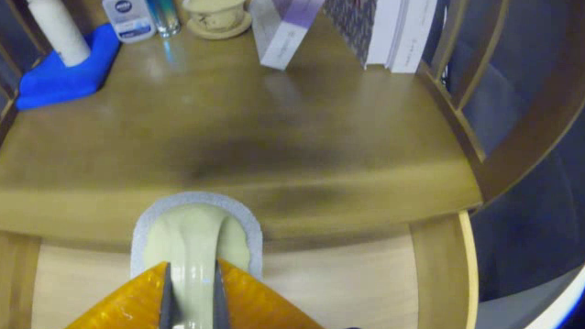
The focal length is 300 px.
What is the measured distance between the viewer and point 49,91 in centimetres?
27.4

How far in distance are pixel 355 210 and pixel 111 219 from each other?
0.671 feet

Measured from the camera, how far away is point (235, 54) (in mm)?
344

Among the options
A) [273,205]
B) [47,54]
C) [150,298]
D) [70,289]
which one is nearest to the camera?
[150,298]

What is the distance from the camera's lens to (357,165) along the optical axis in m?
0.260

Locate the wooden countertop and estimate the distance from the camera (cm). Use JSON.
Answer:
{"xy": [238, 125], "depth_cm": 27.9}

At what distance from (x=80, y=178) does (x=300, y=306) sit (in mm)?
285

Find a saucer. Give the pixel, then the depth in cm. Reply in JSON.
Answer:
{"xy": [220, 35], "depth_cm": 34.8}

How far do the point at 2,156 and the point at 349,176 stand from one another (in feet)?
1.301

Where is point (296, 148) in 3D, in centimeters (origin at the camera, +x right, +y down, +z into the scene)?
(0.4, -1.7, 26.7)

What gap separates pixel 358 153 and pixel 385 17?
0.166 m

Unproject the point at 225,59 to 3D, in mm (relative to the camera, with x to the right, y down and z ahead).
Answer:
(-77, -149, 337)

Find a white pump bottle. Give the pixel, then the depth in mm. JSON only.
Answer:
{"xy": [54, 16], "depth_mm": 238}

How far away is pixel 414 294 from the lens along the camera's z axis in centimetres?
30.4

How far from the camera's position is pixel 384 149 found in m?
0.272

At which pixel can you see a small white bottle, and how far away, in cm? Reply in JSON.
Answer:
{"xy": [127, 7], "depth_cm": 29.8}

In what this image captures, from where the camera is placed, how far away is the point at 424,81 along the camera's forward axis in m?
0.321

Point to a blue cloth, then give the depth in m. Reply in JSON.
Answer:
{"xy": [66, 74], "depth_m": 0.281}

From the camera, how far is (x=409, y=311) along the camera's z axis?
29.2 cm

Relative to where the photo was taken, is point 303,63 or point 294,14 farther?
point 303,63

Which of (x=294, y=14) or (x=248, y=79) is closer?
(x=294, y=14)

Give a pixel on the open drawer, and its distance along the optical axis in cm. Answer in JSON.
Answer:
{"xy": [340, 290], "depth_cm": 31.0}

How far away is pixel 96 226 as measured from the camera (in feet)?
0.677
